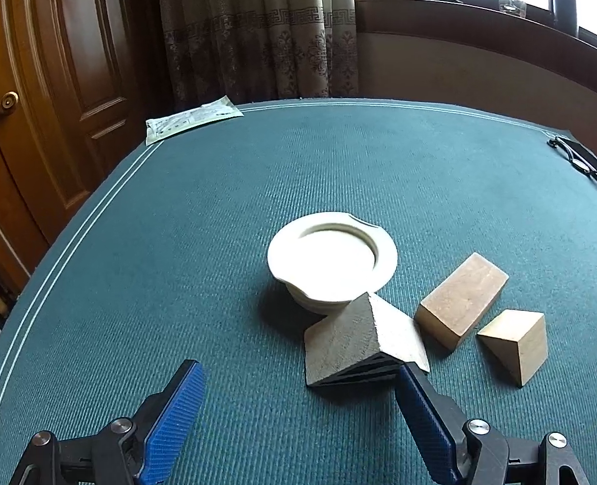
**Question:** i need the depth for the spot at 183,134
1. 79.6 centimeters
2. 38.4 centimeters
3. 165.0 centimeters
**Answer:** 2. 38.4 centimeters

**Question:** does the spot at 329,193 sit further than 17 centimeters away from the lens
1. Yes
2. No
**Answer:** 1. Yes

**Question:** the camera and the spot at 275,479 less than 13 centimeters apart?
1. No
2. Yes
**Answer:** 2. Yes

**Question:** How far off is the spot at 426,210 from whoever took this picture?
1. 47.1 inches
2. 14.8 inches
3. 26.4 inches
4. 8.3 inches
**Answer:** 4. 8.3 inches

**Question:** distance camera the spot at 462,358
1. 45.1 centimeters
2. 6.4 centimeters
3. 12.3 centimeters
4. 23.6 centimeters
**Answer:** 3. 12.3 centimeters

